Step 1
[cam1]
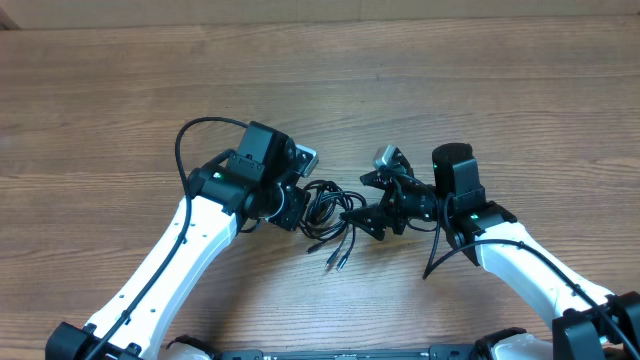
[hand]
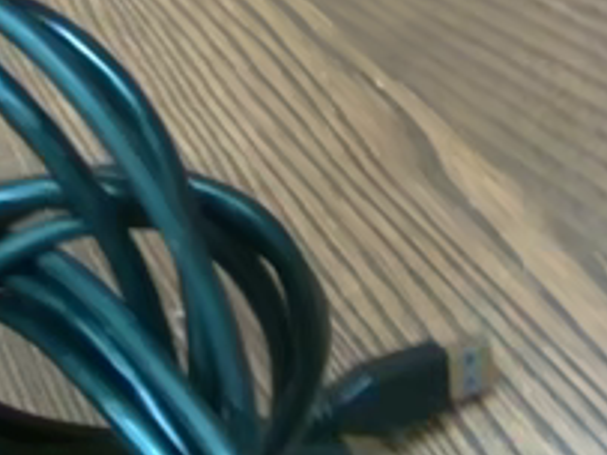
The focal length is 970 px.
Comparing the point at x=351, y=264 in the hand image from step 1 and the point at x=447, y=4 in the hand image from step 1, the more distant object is the point at x=447, y=4 in the hand image from step 1.
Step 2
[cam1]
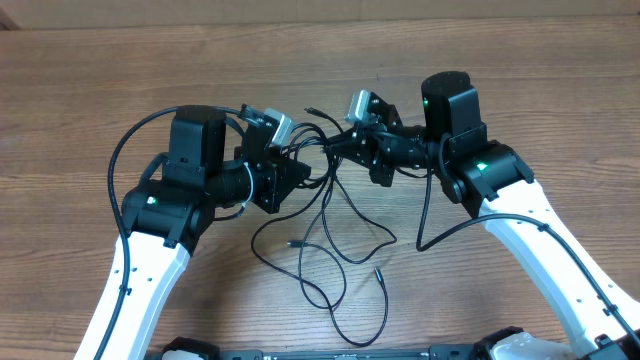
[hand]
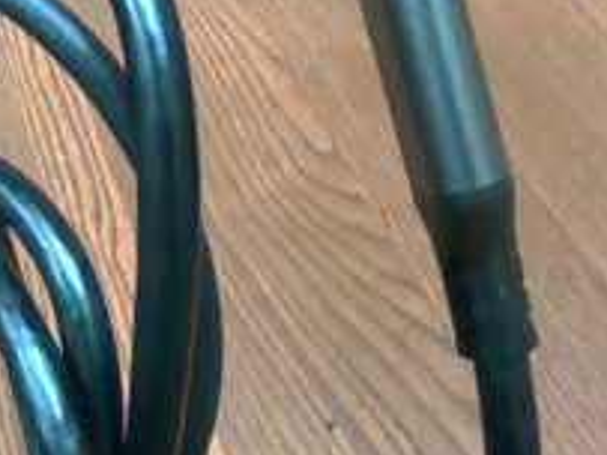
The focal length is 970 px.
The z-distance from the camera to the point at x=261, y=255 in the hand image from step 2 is 48.7cm.
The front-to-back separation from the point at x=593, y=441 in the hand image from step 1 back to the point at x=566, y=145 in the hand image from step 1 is 4.8cm.
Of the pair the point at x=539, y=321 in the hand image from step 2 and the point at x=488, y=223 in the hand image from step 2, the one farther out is the point at x=539, y=321 in the hand image from step 2.
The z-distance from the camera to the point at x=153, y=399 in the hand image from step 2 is 9.1cm.
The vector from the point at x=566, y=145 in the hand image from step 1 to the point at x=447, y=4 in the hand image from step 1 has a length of 7.0cm.
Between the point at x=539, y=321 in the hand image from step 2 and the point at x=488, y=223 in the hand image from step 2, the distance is 40.3cm.
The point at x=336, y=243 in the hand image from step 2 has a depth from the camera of 49.8cm.
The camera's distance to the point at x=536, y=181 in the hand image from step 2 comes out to 54.6cm.
